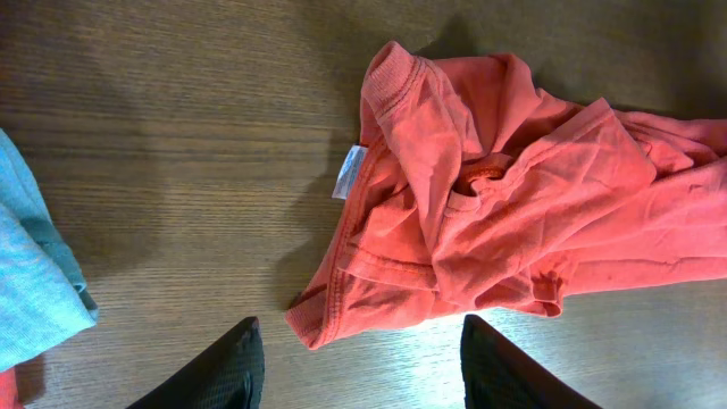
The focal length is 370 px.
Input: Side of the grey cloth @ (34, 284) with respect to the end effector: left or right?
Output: The grey cloth @ (34, 284) lies to the gripper's left.
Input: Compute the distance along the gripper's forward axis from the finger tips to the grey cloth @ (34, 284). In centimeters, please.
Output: The grey cloth @ (34, 284) lies ahead of the gripper tips, along the gripper axis, by 4.0cm.
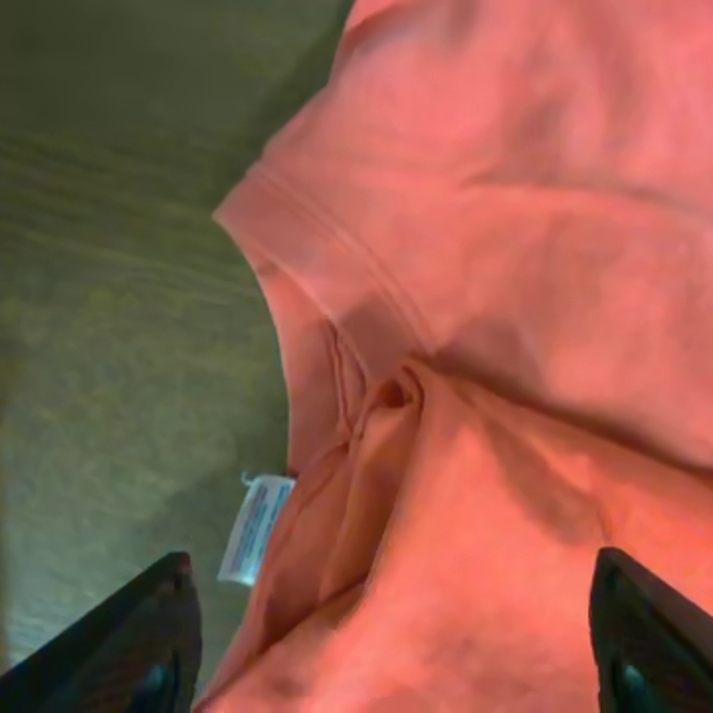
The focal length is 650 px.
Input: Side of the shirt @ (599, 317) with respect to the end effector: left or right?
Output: The shirt @ (599, 317) lies to the gripper's right.
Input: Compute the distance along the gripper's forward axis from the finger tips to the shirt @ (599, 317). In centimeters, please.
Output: The shirt @ (599, 317) lies ahead of the gripper tips, along the gripper axis, by 11.1cm.
